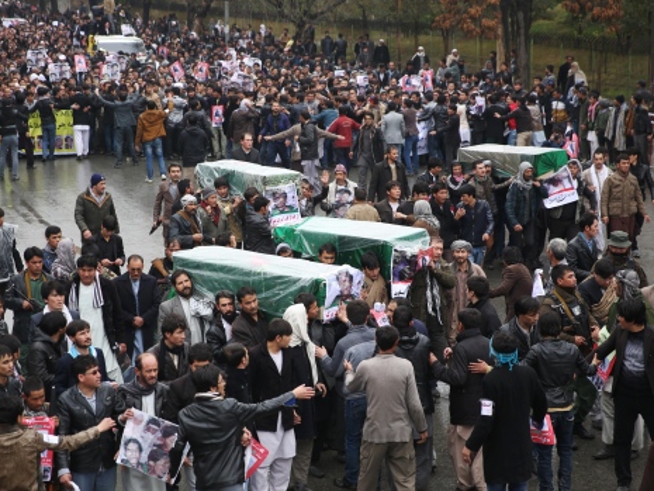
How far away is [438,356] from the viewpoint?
1121 cm

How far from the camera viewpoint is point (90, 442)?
26.1 ft

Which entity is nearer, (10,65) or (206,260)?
(206,260)

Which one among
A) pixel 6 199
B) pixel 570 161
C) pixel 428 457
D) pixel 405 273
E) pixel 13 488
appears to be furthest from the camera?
pixel 6 199

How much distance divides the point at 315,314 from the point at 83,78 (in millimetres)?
25645

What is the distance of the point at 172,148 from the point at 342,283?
15553 mm

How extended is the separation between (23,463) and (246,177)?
7779mm

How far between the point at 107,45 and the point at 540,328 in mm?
36875

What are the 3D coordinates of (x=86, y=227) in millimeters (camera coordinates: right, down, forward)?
(-2797, -213, 14025)

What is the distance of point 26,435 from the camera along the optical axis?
24.6 ft

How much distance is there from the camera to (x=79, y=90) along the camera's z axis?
85.4 ft

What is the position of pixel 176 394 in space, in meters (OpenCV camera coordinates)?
(-1.04, 1.03, 8.38)

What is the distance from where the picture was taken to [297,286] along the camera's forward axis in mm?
10083

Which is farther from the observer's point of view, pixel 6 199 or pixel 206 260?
pixel 6 199

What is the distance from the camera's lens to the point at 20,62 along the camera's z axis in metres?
39.3

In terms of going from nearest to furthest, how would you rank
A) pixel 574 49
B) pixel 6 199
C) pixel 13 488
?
pixel 13 488 < pixel 6 199 < pixel 574 49

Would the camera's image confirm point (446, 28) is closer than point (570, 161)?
No

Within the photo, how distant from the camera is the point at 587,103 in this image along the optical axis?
82.7 feet

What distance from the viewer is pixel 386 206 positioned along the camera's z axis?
1462 cm

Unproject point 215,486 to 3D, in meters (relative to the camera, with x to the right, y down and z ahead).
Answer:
(-0.73, 1.58, 7.96)

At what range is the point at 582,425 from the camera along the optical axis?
10.7 metres

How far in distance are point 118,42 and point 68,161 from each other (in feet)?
65.4

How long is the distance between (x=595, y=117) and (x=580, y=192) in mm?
8107
